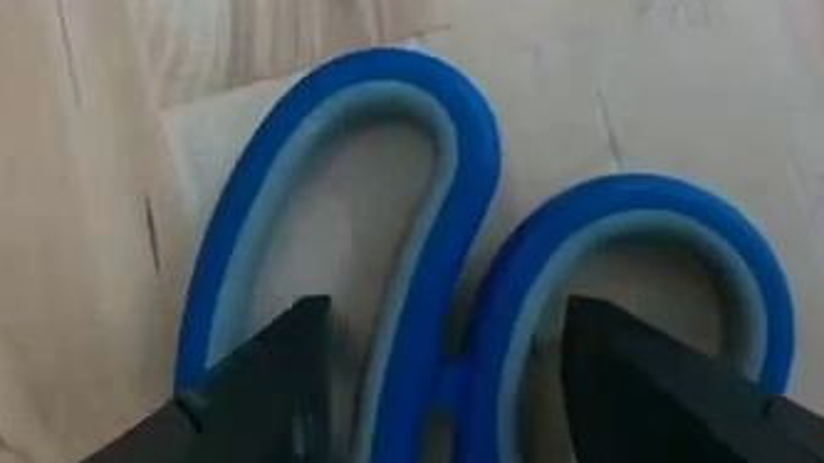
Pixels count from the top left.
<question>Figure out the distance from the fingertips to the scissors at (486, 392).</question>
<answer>About 19mm</answer>
